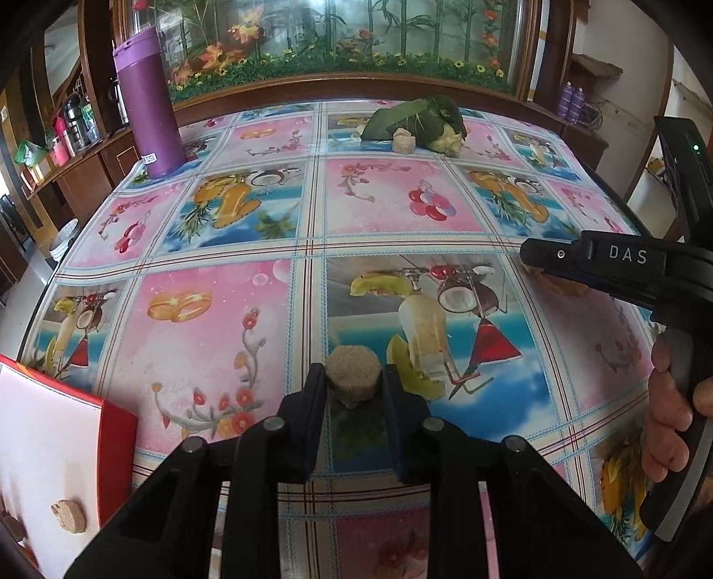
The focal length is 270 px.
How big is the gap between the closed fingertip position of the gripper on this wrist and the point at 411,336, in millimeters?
37

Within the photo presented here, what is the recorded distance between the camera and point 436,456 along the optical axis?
69 millimetres

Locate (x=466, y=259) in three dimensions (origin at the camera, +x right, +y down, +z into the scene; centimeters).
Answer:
(7.8, -2.9, 17.8)

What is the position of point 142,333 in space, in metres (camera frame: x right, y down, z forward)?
(-0.139, 0.021, 0.141)

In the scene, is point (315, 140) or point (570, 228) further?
point (315, 140)

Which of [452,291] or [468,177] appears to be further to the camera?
[468,177]

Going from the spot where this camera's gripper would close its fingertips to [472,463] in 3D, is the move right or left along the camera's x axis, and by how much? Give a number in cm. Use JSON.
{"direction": "right", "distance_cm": 3.2}

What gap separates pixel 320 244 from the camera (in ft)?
0.604

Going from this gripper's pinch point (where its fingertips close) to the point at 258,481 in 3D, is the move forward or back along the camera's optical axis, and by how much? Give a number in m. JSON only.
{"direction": "back", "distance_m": 0.076}

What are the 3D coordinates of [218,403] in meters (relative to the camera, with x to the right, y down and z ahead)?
(-0.068, 0.052, 0.120)

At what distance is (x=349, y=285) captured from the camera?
164 mm

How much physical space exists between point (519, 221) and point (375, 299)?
16.5 centimetres

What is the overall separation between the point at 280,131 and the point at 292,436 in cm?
38.3

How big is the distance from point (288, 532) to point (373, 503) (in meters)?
0.040

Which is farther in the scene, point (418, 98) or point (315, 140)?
point (418, 98)

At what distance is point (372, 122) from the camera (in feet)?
0.910

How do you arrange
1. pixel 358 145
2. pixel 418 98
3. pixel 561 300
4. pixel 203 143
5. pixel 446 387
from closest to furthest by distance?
pixel 446 387
pixel 561 300
pixel 358 145
pixel 203 143
pixel 418 98

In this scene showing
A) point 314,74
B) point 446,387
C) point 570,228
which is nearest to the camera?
point 446,387

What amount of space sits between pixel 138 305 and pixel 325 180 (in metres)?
0.191

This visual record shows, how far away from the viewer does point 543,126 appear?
881mm

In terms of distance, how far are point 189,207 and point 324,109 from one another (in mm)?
267

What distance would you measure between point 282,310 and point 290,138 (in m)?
0.274

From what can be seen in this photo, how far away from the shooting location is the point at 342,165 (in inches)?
10.02

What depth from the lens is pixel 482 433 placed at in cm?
11.2

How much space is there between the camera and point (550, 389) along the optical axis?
123mm

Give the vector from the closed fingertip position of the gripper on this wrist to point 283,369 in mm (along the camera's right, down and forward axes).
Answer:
(-35, 0, 2)

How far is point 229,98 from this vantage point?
0.799m
